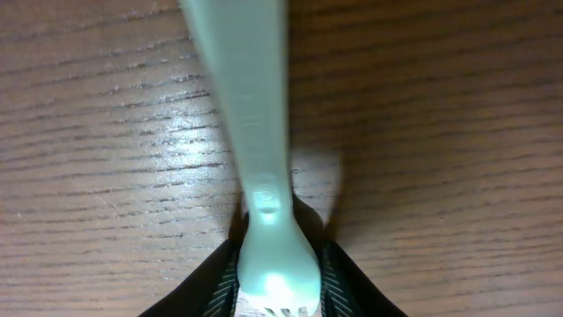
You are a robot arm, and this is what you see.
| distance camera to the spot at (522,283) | 0.10 meters. |
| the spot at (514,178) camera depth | 0.08 meters. |
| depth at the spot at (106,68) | 0.07 meters. |
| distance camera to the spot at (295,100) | 0.07 meters. |
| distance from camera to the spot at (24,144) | 0.08 meters. |
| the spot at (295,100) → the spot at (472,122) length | 0.04 meters. |
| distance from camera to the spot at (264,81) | 0.07 meters. |
